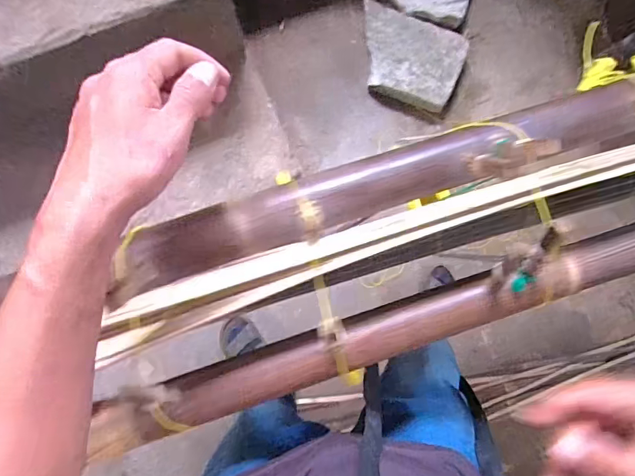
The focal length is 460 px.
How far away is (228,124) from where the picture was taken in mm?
1052

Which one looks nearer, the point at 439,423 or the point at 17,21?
the point at 439,423

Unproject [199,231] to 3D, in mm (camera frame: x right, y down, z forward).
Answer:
(-97, -5, 396)

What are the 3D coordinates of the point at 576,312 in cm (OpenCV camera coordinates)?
(76.3, 21.9, 126.5)

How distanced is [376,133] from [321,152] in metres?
0.157

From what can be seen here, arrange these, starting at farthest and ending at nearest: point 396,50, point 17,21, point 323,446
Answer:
1. point 396,50
2. point 17,21
3. point 323,446

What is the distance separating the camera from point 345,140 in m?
1.254

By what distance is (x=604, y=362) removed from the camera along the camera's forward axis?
1218mm

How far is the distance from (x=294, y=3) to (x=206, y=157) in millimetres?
484

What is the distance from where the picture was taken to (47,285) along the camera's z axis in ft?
0.790

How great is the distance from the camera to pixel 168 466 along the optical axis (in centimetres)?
120.6

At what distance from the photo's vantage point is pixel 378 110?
4.100ft

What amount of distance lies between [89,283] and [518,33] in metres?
1.368

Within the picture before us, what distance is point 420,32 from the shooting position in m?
1.192

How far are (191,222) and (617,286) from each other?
1.323 metres

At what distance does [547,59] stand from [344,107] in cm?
60.6

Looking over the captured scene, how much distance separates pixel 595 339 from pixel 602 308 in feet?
0.313

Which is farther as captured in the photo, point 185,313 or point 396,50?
point 396,50

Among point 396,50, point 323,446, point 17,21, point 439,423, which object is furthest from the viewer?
point 396,50

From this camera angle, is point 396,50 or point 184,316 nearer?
point 184,316

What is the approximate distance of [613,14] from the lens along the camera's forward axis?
1.057 meters

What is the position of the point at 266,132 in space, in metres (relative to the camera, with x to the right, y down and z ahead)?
(-0.108, -0.232, 1.045)

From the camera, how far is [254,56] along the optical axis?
4.024ft
